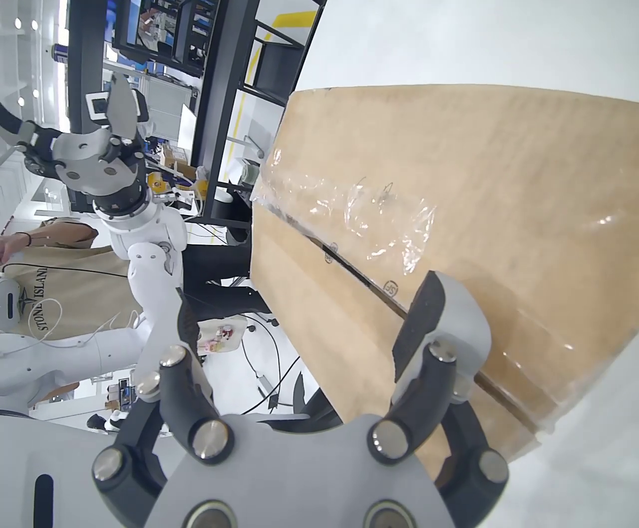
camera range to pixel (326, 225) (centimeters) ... 19.9
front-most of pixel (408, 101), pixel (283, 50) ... pixel (408, 101)
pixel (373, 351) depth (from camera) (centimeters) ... 15.4
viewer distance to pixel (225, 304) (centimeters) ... 95.5
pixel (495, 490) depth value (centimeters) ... 5.4
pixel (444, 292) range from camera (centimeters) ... 8.8
